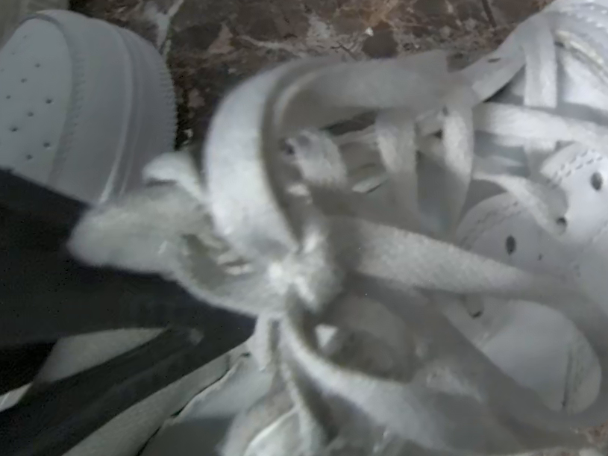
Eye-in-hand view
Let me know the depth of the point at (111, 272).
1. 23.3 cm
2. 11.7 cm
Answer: 2. 11.7 cm
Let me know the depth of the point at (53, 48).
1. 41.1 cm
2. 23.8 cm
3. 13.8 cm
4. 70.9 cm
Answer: 2. 23.8 cm
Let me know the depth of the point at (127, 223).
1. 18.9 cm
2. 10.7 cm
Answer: 2. 10.7 cm
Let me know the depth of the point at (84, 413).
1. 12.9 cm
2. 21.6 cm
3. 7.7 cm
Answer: 1. 12.9 cm
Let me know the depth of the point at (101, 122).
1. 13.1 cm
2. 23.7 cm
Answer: 2. 23.7 cm
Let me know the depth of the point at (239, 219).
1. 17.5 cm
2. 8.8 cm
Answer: 2. 8.8 cm
